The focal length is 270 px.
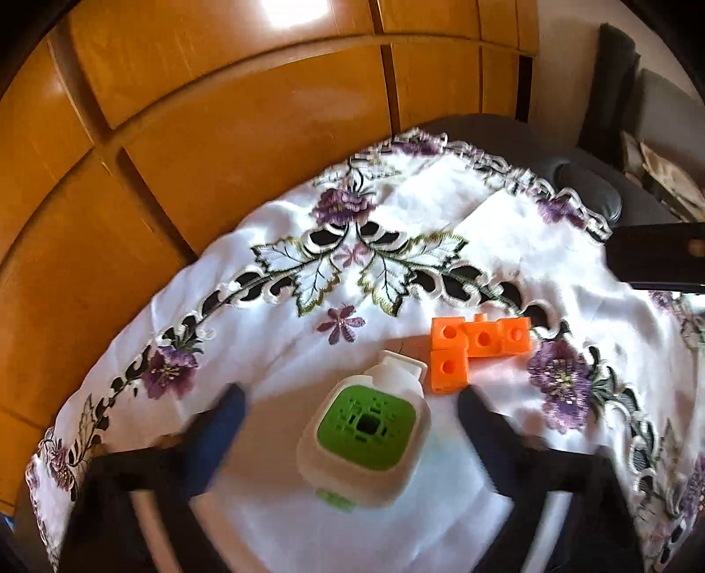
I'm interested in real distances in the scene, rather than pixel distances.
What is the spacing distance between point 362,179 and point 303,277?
5.49 inches

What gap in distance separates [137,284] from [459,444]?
346 millimetres

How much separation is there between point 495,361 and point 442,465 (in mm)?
69

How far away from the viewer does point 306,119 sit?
0.282m

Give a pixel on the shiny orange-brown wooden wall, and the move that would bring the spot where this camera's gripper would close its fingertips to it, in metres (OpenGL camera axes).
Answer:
(220,110), offset (-0.138, 0.245, -0.076)

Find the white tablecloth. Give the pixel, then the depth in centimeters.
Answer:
(506, 282), 17.2 centimeters

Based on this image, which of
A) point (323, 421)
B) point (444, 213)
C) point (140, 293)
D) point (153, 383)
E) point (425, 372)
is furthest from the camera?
point (140, 293)

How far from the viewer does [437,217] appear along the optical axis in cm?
21.8

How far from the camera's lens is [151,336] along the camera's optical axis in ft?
0.641

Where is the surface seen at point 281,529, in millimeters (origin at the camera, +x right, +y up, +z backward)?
(-38, -120, -107)

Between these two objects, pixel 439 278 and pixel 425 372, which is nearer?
pixel 425 372

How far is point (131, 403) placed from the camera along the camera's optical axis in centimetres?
16.0

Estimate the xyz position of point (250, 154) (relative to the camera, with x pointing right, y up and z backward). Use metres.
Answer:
(-0.117, 0.180, -0.265)

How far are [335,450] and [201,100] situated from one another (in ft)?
1.042

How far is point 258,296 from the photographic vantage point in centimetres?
19.8

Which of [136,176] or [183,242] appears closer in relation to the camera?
[136,176]

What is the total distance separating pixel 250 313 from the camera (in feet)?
0.627

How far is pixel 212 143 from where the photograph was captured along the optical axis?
0.225m

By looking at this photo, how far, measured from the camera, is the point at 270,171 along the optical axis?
11.68 inches
